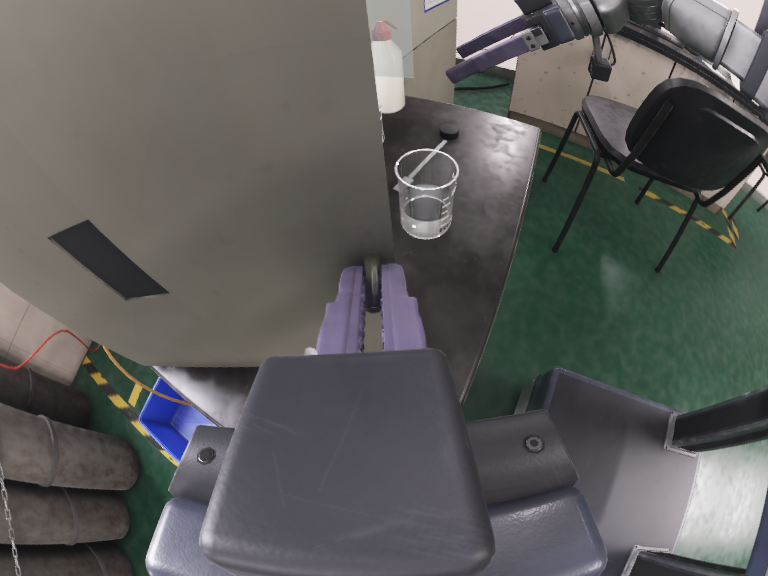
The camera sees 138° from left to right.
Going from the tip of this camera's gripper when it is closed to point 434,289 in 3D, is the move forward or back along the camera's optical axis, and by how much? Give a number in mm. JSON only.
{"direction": "forward", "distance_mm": 214}

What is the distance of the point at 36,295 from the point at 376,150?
32.7cm

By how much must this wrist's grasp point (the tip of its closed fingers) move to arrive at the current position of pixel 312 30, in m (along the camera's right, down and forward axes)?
(-0.014, -0.065, -0.103)

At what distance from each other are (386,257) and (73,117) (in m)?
0.161

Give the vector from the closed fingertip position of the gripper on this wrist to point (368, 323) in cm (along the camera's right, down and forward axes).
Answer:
(-0.6, 3.2, 7.5)

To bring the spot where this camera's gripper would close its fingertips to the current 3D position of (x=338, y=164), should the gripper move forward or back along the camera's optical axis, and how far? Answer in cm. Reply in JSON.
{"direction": "back", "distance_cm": 5.8}

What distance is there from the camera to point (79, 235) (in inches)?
4.80

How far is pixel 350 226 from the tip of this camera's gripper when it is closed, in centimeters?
3.6

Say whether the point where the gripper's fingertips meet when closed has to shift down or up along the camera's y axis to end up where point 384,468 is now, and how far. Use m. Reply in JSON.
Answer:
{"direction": "down", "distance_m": 0.024}

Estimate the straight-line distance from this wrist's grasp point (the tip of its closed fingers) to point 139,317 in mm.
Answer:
208

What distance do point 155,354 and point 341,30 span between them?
382mm

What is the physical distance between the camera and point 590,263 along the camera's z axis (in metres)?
1.055

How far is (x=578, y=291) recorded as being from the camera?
1.006m

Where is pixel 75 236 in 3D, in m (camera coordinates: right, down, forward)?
(-0.179, -0.030, 0.122)

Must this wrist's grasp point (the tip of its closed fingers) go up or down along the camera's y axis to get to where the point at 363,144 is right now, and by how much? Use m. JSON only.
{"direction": "up", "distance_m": 0.045}

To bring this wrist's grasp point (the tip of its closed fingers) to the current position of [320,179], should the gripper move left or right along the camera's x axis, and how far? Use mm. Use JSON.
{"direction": "left", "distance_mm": 19}

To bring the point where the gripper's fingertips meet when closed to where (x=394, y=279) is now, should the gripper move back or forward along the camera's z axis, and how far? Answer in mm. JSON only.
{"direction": "back", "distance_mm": 22}

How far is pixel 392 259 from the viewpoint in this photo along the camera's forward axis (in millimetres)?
168

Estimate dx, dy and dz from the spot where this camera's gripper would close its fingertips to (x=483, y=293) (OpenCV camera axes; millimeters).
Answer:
(126, 11, 205)

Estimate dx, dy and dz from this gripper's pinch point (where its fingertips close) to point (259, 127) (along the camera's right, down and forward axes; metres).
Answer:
(-0.036, -0.049, -0.077)
